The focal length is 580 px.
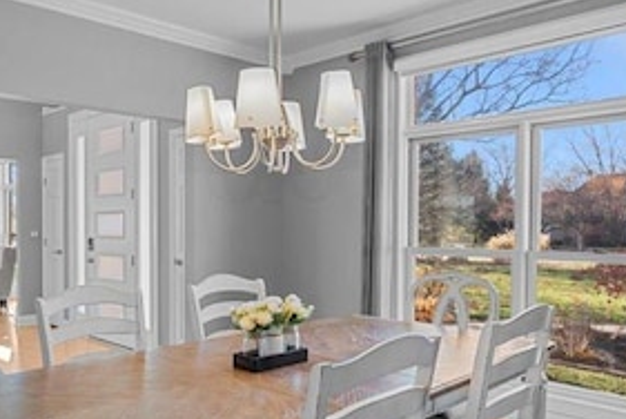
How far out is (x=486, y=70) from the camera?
4.13 meters

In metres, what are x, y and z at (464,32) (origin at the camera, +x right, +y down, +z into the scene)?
(0.92, -1.14, 4.06)

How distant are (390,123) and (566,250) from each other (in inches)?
54.8

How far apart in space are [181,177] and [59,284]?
3097mm

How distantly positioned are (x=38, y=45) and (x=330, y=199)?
94.5 inches

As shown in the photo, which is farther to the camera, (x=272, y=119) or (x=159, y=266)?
(x=159, y=266)

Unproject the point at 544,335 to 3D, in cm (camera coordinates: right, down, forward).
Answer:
(73, 42, 208)

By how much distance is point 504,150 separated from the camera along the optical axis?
13.2 ft

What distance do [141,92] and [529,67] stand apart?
249cm

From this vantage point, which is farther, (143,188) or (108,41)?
(143,188)

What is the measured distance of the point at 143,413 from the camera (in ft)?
5.04

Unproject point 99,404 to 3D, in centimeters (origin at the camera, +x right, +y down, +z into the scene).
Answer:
(-62, 56, 158)

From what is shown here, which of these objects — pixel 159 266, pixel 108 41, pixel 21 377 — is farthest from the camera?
pixel 159 266

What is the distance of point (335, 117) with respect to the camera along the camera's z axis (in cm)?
212

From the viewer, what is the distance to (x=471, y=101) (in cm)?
417

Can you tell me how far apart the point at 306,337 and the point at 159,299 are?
2370mm

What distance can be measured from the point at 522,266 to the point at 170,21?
2806mm

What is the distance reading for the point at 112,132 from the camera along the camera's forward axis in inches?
221

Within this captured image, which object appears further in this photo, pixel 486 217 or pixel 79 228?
pixel 79 228

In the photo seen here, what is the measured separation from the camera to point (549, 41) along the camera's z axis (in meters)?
3.79

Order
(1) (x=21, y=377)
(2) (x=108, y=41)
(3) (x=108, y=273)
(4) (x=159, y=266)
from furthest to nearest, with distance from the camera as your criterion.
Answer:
1. (3) (x=108, y=273)
2. (4) (x=159, y=266)
3. (2) (x=108, y=41)
4. (1) (x=21, y=377)

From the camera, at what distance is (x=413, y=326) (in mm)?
2999

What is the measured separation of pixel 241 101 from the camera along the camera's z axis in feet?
6.32
